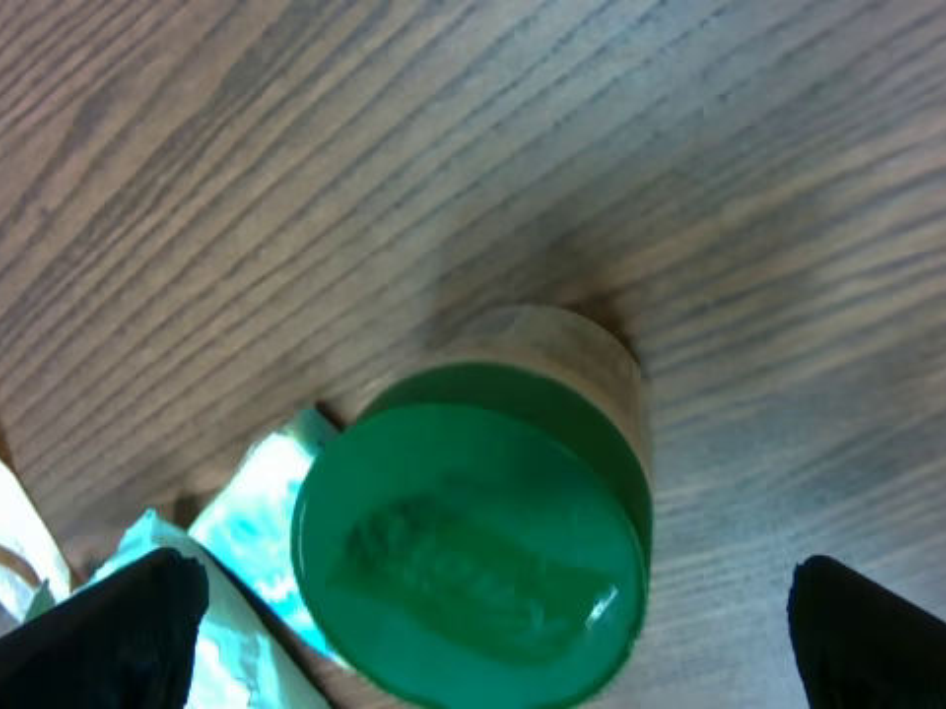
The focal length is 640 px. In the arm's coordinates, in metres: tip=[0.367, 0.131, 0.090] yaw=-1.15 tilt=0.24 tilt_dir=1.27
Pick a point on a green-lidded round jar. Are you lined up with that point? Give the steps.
Green-lidded round jar: at (472, 520)
Going straight down, the gripper lands at: (523, 533)
Offset right in the image ≈ -0.009 m
Offset up in the image ≈ 0.001 m
Image right, in the arm's axes = (cos(yaw), sin(yaw)) = (cos(-1.15), sin(-1.15)) = (0.408, -0.913)
Image up, in the arm's axes = (-sin(yaw), cos(yaw)) = (0.913, 0.408)
Move = offset right × image right + offset up × image up = -0.009 × (0.408, -0.913) + 0.001 × (0.913, 0.408) = (-0.003, 0.009) m
New position = tip + move = (0.367, 0.131) + (-0.003, 0.009) = (0.364, 0.140) m
Distance to move = √((-0.003)² + 0.009²) = 0.009 m
Lined up (within 0.02 m)? 0.009 < 0.02, so yes
